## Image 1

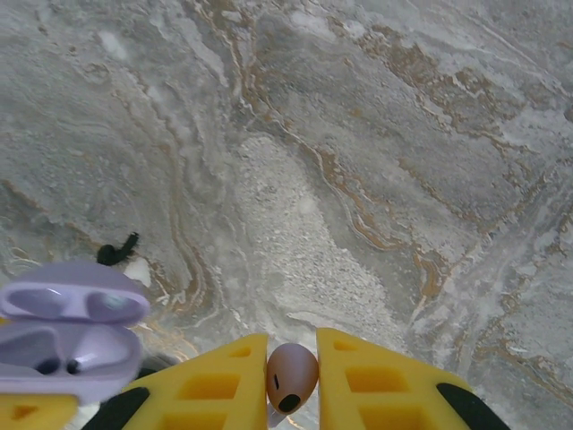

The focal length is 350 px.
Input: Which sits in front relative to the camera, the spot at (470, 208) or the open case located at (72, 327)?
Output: open case located at (72, 327)
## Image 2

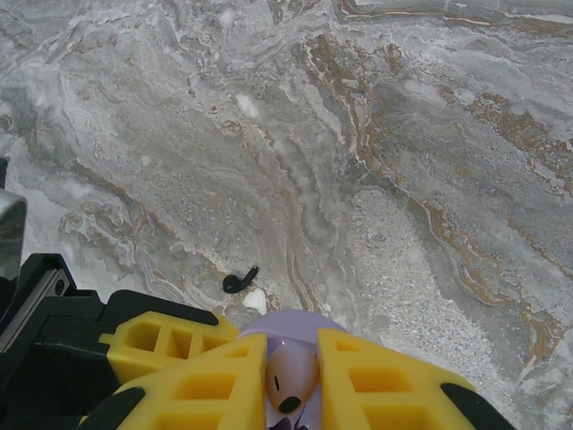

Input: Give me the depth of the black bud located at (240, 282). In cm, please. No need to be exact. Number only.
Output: 28
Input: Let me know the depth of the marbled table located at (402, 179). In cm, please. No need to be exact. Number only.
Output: 28
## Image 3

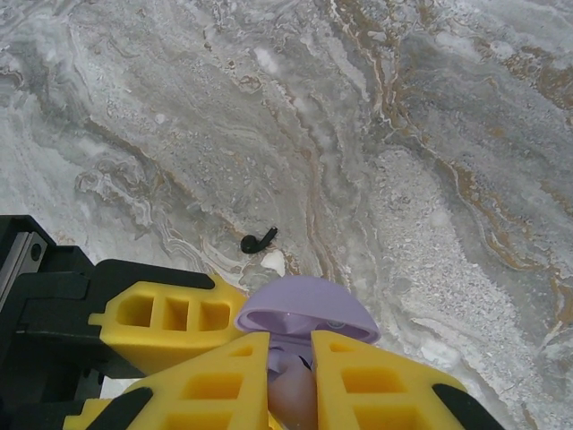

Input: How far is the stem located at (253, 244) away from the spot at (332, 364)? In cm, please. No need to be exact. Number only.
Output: 21
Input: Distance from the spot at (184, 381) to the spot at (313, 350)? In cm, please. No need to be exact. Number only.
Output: 3
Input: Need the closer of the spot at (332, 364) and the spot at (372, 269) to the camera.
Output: spot at (332, 364)
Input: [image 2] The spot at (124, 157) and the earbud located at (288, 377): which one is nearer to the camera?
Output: earbud located at (288, 377)
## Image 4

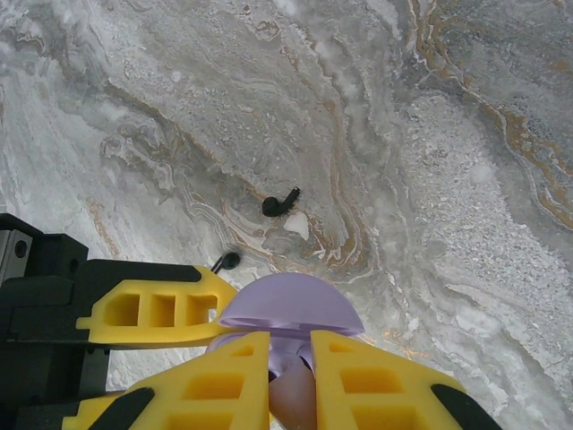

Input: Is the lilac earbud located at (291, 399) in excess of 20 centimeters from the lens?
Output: No.
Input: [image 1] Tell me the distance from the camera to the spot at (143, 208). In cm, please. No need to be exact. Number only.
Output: 25
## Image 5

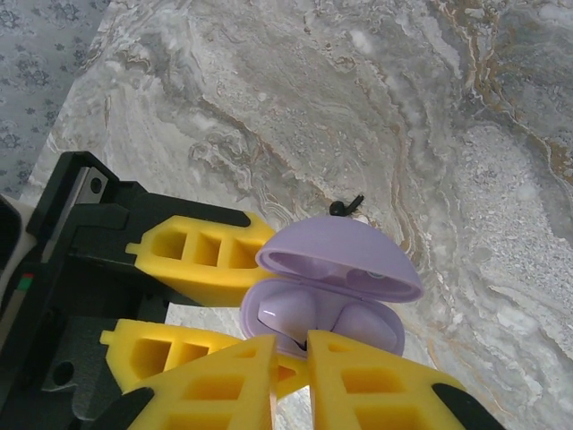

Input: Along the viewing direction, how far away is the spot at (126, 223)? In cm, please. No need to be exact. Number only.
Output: 11
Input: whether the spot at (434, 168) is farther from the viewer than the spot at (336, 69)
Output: No.
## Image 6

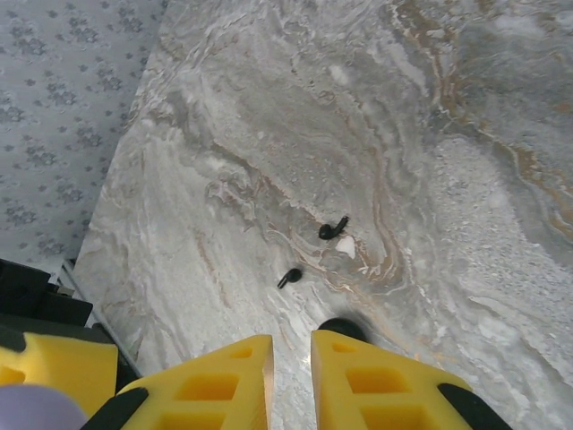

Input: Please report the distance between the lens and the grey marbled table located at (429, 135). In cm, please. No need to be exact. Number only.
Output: 29
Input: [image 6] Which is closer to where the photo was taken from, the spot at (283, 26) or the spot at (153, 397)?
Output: spot at (153, 397)
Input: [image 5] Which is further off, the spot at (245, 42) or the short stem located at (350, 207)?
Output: spot at (245, 42)
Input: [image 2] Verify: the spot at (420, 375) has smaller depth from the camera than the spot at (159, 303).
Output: Yes.
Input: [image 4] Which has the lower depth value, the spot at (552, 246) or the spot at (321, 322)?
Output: spot at (321, 322)
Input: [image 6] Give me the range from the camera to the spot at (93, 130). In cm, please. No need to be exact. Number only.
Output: 65
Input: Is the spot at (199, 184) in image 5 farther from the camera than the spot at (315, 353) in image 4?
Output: Yes.
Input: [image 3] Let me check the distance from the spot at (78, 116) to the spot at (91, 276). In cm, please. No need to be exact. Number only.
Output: 32
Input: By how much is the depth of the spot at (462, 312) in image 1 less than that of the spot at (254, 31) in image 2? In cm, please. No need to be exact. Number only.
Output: 13
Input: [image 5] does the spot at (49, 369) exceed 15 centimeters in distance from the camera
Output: No.
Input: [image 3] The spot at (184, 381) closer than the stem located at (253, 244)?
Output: Yes.
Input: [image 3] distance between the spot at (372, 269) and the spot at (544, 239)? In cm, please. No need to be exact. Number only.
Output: 11
